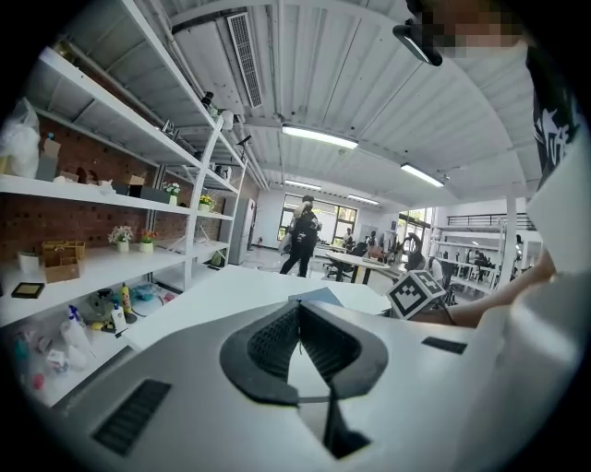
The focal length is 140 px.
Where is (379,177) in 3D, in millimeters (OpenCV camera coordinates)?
(2268, -1548, 3336)

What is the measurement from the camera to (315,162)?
11.276 ft

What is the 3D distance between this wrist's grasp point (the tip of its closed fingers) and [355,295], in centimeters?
60.6

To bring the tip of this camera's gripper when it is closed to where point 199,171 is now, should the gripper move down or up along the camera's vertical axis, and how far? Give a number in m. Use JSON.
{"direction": "up", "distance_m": 0.618}

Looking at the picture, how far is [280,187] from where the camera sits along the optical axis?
4792 mm

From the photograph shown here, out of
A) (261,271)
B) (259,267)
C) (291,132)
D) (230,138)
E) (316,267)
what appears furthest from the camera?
(316,267)

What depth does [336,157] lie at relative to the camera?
295.2cm

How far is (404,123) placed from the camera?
57.14 inches

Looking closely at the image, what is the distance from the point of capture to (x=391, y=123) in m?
1.552

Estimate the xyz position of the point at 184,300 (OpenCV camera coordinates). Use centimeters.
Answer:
(-31.5, 19.0, 30.8)

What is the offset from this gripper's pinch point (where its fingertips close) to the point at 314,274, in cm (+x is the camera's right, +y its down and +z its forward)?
(47.1, 101.2, 344.0)

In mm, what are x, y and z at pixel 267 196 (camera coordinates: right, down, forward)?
(-1003, -1293, 4707)

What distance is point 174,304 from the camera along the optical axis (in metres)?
0.276

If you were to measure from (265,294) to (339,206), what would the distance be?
454.7 centimetres

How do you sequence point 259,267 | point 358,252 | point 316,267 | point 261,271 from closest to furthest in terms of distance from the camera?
point 261,271
point 358,252
point 259,267
point 316,267

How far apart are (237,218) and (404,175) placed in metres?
4.121

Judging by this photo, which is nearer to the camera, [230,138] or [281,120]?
[281,120]

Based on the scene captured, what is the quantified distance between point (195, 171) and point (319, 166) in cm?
320.8

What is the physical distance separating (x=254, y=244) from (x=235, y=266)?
412.0 centimetres

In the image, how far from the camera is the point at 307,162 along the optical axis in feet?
11.618

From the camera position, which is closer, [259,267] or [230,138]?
[230,138]

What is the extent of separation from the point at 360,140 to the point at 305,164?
1797 millimetres

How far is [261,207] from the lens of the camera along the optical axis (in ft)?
15.417

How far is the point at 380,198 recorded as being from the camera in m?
4.268

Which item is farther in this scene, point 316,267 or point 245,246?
point 316,267

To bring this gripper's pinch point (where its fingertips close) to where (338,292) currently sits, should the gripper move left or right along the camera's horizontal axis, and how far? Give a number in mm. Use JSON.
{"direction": "right", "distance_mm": 190}

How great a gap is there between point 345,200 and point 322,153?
6.957 ft
